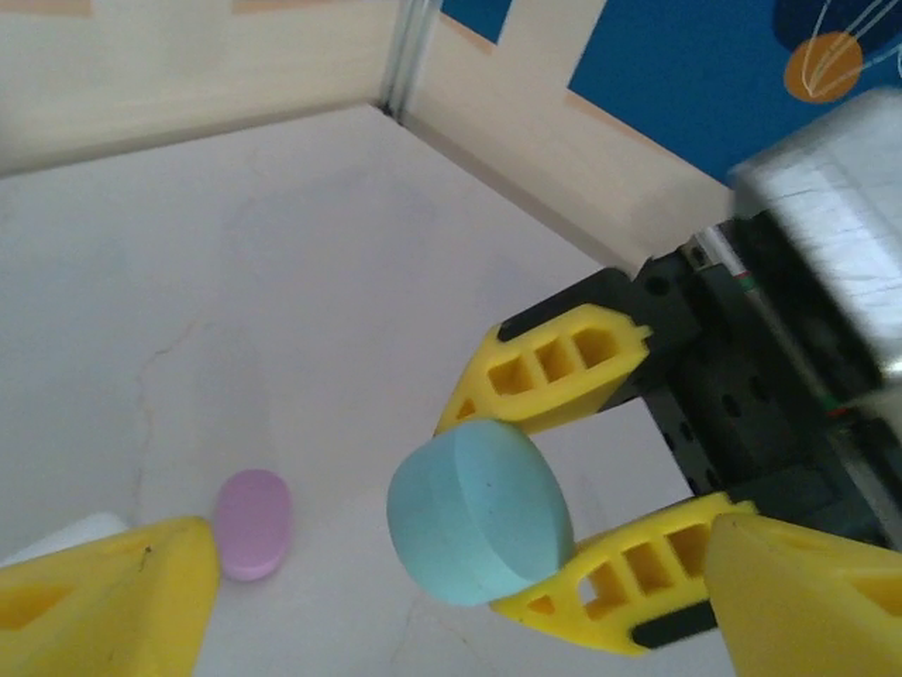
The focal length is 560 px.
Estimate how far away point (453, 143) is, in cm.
80.1
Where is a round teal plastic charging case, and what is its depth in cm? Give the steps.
Position in the image: (481, 528)
Edge pixels: (437, 438), (514, 593)
Apparent size = √((514 − 437)² + (593 − 438)²) = 173 px
True size ≈ 3.7 cm
Depth = focal length × true size / apparent size = 560 × 3.7 / 173 = 12.0 cm
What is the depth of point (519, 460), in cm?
13.7
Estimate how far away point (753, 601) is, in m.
0.08
